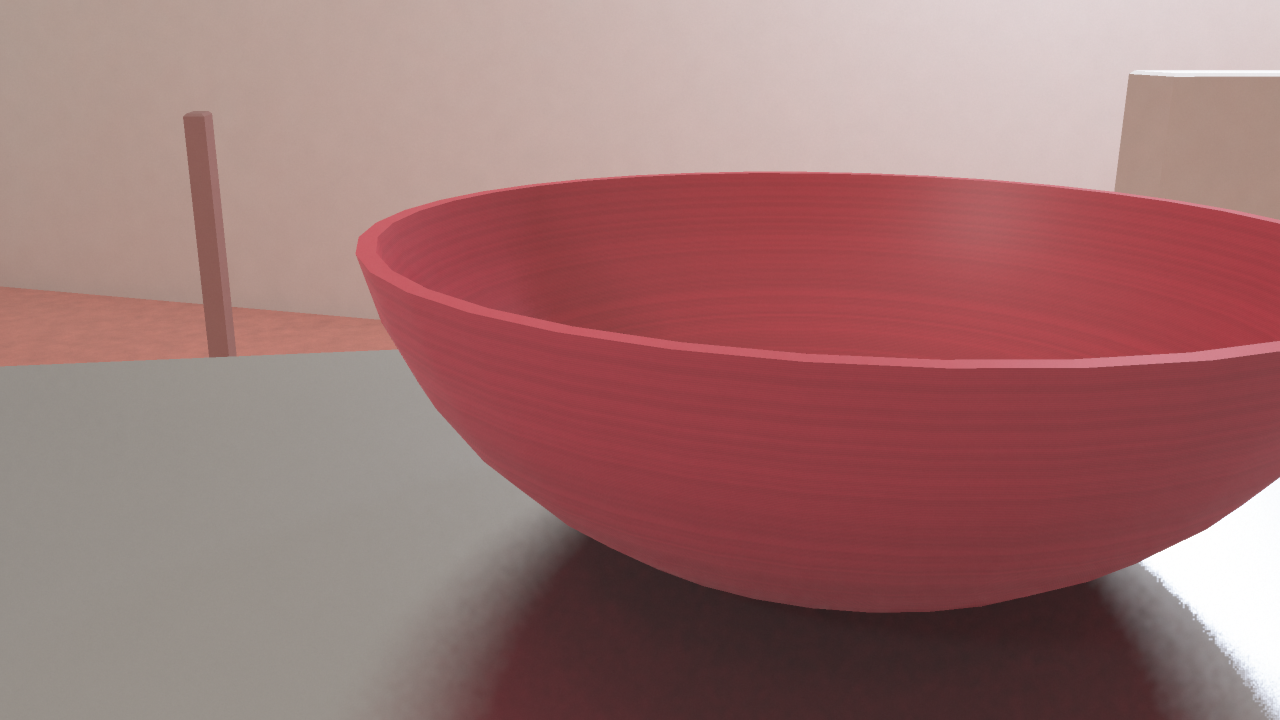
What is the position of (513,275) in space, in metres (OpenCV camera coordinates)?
(-0.026, -0.017, 0.228)

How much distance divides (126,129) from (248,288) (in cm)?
63.0

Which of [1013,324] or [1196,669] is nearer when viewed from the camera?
[1196,669]

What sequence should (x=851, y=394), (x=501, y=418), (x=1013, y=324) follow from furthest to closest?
(x=1013, y=324) > (x=501, y=418) > (x=851, y=394)

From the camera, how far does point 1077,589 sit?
0.174 m

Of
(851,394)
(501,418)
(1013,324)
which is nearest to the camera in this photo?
(851,394)

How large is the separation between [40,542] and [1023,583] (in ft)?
0.515

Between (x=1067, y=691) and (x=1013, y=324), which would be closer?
(x=1067, y=691)

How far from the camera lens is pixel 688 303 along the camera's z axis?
25.2 centimetres

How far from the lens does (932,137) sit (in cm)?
282.5

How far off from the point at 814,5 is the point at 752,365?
2886 millimetres

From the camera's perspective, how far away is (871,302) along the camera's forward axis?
0.254m

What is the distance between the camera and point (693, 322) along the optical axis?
25.1cm

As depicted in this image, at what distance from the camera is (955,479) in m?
0.119

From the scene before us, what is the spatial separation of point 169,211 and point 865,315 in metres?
3.700

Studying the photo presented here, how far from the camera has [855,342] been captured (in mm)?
251

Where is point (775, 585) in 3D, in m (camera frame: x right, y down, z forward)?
(0.018, 0.029, 0.144)

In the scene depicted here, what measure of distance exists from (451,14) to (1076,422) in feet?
10.518

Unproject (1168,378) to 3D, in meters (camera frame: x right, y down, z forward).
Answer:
(0.054, 0.002, 0.113)

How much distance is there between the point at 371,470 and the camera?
0.721 feet

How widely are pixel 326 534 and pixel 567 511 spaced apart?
62mm

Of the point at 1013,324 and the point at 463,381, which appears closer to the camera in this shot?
the point at 463,381

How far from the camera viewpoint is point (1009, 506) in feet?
0.400
